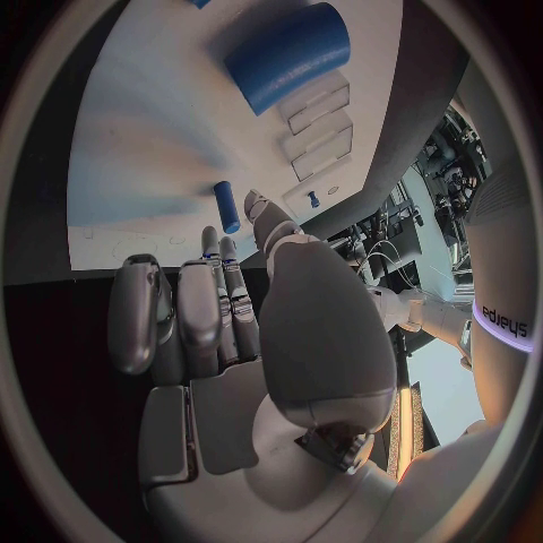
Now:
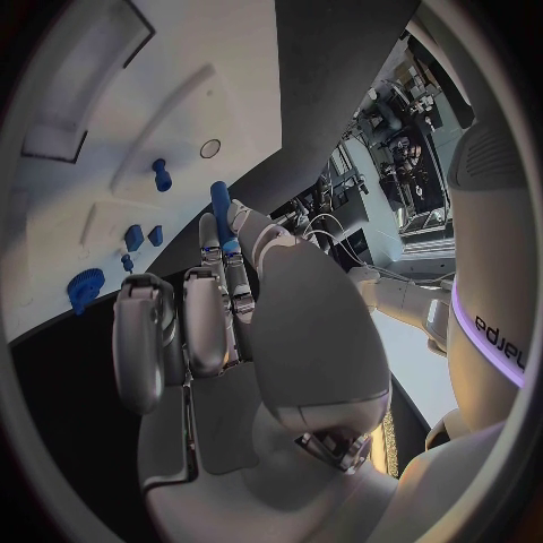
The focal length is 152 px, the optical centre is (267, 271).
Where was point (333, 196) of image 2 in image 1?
[388, 225]
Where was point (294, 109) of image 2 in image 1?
[373, 169]
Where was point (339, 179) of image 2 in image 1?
[395, 209]
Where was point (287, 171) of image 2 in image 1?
[359, 203]
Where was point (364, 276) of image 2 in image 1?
[413, 296]
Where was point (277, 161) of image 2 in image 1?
[353, 197]
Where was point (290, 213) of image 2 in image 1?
[345, 237]
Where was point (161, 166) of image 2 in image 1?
[312, 194]
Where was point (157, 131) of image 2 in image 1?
[319, 177]
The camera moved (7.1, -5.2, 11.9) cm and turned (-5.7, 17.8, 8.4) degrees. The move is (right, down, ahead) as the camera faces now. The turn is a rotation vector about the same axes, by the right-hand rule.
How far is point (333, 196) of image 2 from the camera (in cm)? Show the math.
Same point in image 1: (388, 225)
Lens distortion: too large to triangulate
Estimated depth ≈ 138.4 cm
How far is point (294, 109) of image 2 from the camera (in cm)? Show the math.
Same point in image 1: (373, 169)
Lens distortion: too large to triangulate
Estimated depth ≈ 14.3 cm
